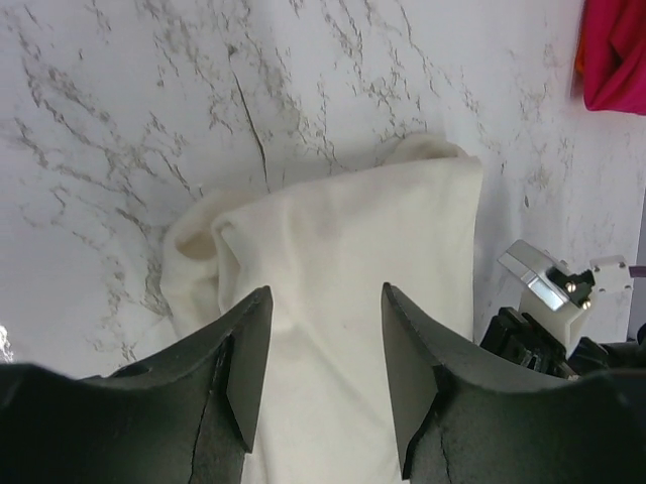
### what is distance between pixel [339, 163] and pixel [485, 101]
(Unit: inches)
5.5 in

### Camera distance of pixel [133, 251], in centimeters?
17.9 cm

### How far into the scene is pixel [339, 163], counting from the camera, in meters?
0.231 m

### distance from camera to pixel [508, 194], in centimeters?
33.8 cm

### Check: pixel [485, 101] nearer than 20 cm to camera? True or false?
false

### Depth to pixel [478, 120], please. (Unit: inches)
11.5 in

